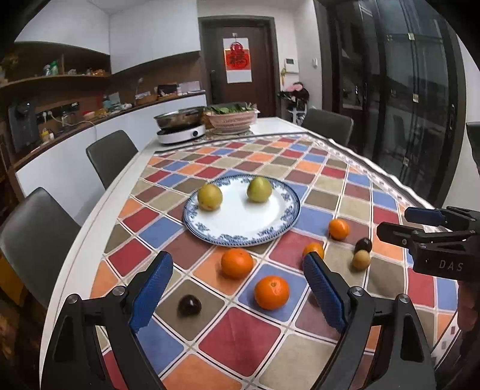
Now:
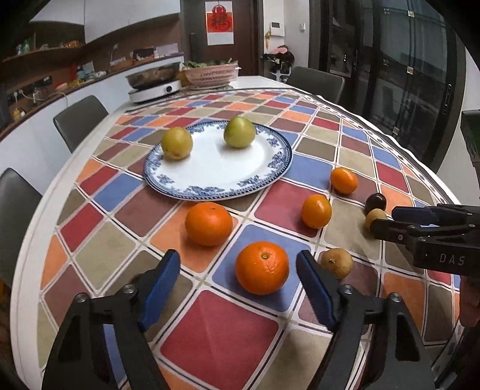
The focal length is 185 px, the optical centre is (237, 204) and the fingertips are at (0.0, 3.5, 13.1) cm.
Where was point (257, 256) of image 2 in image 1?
[268, 284]
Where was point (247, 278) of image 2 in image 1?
[261, 298]
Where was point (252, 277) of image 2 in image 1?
[264, 298]
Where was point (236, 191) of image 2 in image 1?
[256, 239]
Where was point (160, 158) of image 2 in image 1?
[195, 207]
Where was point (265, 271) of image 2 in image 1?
[273, 294]
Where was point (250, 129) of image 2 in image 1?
[267, 188]
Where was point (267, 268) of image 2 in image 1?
[274, 292]
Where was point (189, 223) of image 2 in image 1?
[223, 262]
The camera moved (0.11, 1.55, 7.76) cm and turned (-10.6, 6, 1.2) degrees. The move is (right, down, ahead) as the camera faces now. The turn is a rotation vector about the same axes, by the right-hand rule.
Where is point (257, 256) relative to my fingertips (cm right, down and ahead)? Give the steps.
In image 1: (268, 284)
Lens distortion: too large to triangulate
Estimated depth ≈ 12.0 cm
Right of the camera = (x − centre x) × depth / focal length = (257 − 237) × 12.0 / 185 = 1.3 cm
Down from the camera = (y − centre y) × depth / focal length = (256 − 204) × 12.0 / 185 = 3.4 cm
Offset = (right, down, depth) − fingertips = (1.3, 3.4, 12.0) − (0.0, 3.5, 13.1) = (1.3, -0.1, -1.1) cm
Between the fingers? yes
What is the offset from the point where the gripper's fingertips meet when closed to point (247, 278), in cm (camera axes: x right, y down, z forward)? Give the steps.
In image 1: (261, 298)
Lens distortion: too large to triangulate
Estimated depth ≈ 11.6 cm
Right of the camera ≈ 0.6 cm
Down from the camera ≈ 4.9 cm
Offset = (right, down, depth) − fingertips = (0.6, 4.9, 11.6) − (0.0, 3.5, 13.1) = (0.6, 1.4, -1.5) cm
Between the fingers? maybe
